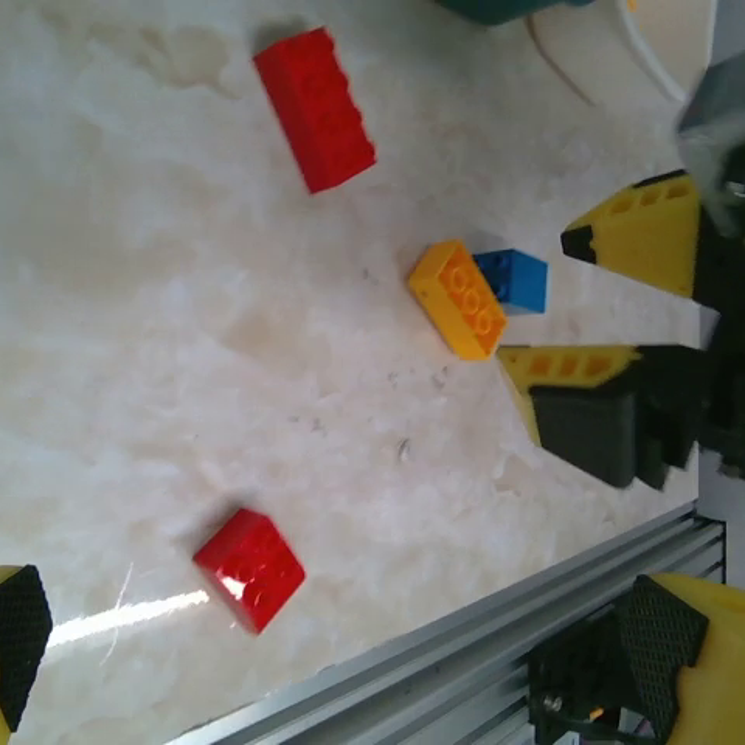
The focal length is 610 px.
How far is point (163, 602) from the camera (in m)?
0.243
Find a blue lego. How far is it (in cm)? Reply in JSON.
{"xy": [516, 275], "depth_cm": 34.8}
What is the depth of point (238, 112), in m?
0.261
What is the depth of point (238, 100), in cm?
26.1
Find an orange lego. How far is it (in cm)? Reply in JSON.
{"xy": [446, 283], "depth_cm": 32.4}
